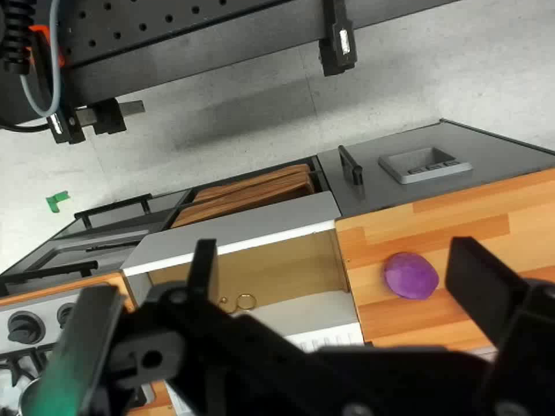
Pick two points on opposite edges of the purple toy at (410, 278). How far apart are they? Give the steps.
Actual span ~ 6.5 cm
Endpoints: (410, 252), (410, 300)
Apparent span = 300 - 252 = 48 px
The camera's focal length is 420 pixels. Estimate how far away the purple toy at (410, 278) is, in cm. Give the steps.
Depth = focal length * actual span / apparent span = 420 * 6.5 / 48 = 56.9 cm
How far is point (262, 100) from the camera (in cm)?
111.4
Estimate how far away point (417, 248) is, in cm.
59.1
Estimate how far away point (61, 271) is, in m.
0.703
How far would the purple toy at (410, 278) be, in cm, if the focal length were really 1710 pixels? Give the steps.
Depth = focal length * actual span / apparent span = 1710 * 6.5 / 48 = 231.6 cm
